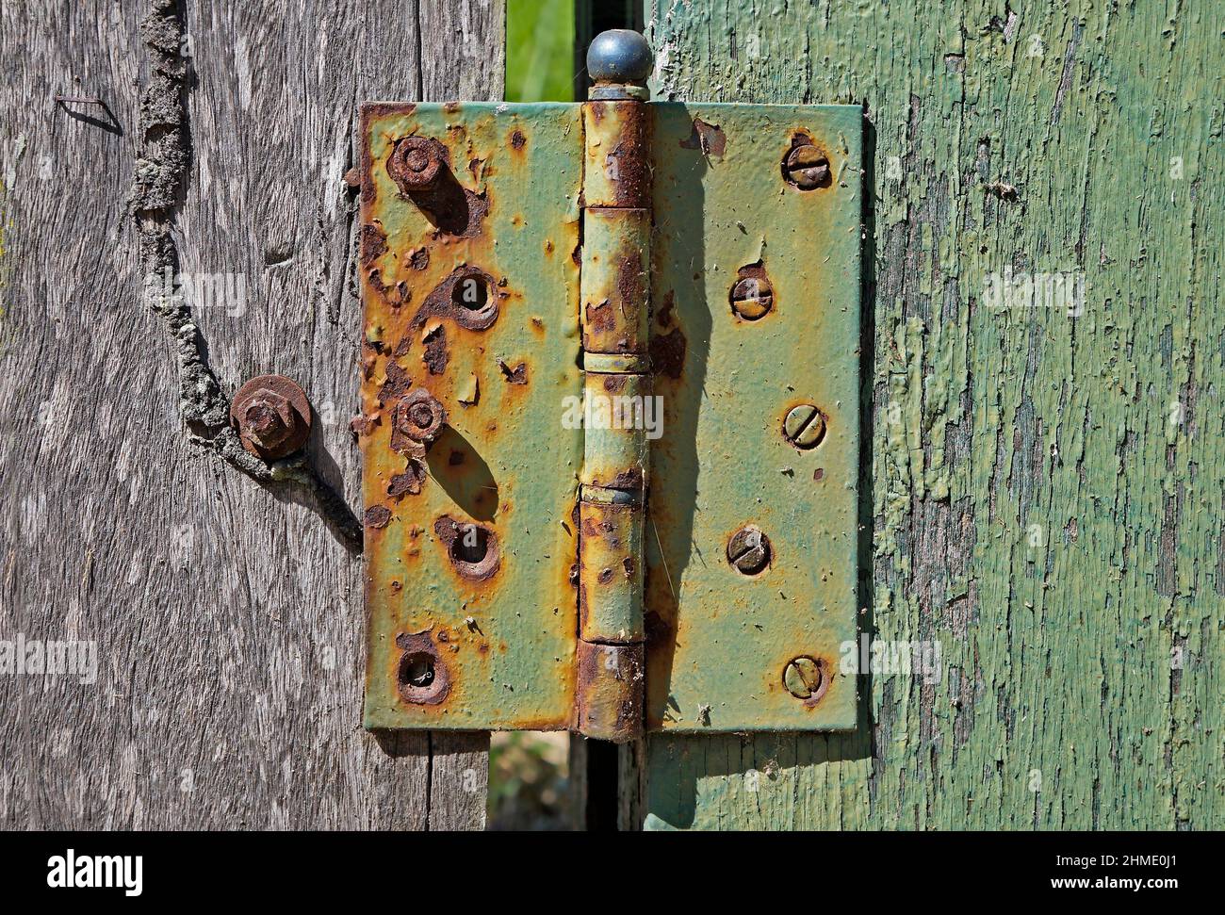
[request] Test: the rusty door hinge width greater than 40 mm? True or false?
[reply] true
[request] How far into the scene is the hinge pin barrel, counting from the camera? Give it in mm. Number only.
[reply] 291
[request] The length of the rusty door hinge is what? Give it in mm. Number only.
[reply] 144
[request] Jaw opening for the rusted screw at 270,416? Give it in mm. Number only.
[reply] 18
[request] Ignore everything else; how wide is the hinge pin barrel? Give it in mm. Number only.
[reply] 13
